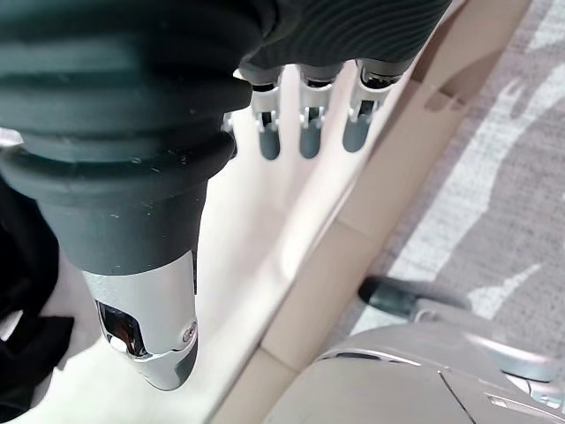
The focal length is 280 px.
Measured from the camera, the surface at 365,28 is 8.2 cm away.
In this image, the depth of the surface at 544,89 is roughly 57.7 cm.
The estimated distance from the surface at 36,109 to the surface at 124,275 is 3.5 cm.
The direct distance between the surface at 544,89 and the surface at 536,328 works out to 48.6 cm.
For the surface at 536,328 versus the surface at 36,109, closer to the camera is the surface at 36,109.
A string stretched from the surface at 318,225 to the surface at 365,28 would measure 29.3 cm.
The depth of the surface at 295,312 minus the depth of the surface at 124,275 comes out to 32.8 cm.
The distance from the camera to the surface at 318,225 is 36.7 cm.
